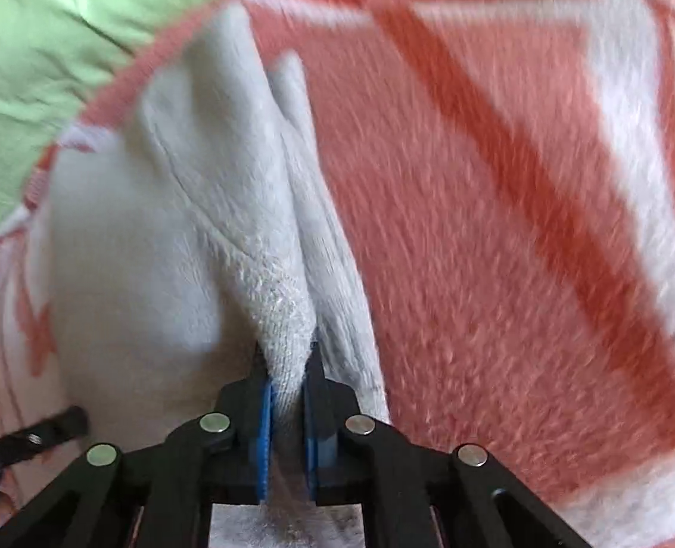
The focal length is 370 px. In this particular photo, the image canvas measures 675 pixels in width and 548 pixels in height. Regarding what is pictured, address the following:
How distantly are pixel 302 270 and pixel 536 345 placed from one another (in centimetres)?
8.9

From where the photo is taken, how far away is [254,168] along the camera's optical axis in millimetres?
132

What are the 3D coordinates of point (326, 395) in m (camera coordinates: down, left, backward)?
(0.032, 0.002, -0.093)

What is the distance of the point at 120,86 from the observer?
25.8 centimetres

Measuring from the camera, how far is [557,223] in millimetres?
123

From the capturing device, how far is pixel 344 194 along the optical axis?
6.59 inches

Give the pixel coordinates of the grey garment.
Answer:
[145, 283]

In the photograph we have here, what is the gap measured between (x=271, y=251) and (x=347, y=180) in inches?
2.53

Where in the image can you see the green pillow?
(19, 15)

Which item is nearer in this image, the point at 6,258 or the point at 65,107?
the point at 65,107

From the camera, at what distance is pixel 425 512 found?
5.5 centimetres

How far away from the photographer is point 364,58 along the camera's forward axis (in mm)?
181

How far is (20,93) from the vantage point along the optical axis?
0.734ft

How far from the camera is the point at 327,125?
0.583 ft

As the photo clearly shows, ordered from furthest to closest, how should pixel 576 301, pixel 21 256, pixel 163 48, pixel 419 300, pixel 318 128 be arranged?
pixel 21 256
pixel 163 48
pixel 318 128
pixel 419 300
pixel 576 301

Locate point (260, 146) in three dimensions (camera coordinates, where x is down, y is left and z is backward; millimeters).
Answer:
(-50, 29, -135)

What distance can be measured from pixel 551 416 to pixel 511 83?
13.8cm

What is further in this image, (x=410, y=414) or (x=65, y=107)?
(x=65, y=107)

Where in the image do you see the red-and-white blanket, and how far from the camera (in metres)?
(525, 223), 0.129 metres

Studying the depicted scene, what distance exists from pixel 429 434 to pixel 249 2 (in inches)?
11.45
